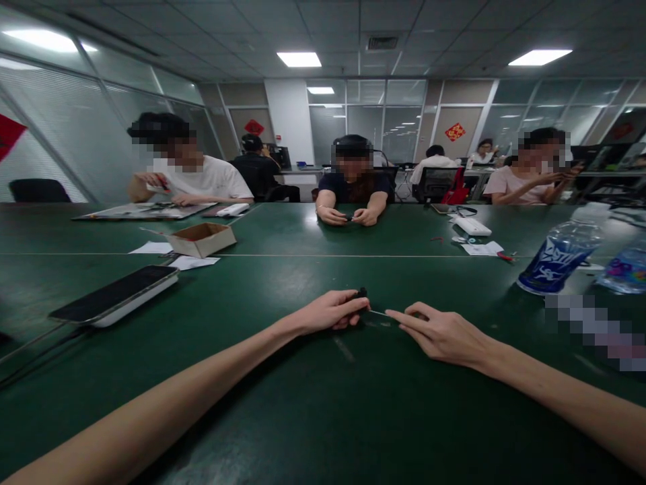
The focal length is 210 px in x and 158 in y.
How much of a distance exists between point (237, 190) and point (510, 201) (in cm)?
164.7

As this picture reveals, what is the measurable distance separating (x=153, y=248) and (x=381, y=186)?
3.137 feet

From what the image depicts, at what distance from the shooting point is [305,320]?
296mm

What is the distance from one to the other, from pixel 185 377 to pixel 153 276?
33.0 centimetres

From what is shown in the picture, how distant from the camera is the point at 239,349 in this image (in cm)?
26.1

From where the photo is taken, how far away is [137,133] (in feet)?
3.388

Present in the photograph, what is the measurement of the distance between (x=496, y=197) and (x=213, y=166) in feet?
5.585

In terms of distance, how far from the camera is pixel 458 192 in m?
1.939

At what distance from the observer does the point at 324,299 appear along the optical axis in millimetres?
327

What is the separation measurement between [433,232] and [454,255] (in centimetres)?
17.2

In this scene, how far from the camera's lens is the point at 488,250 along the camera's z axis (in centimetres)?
53.7

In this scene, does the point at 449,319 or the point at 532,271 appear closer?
the point at 449,319

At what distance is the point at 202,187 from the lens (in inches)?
51.08

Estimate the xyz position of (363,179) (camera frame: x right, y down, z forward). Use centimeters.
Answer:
(21.4, -43.0, 104.9)

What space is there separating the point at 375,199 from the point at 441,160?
5.429ft

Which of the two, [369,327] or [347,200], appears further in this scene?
[347,200]

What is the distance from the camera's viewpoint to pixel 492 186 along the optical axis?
1.186 metres

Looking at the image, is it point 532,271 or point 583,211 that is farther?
point 532,271

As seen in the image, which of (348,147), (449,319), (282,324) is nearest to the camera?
(449,319)

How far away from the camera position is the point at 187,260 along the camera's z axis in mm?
598

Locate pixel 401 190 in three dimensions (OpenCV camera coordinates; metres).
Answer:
(1.202, -1.062, 3.039)

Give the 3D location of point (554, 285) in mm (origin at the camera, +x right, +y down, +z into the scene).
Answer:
(446, 110, 339)

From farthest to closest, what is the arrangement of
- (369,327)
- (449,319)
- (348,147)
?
(348,147), (369,327), (449,319)
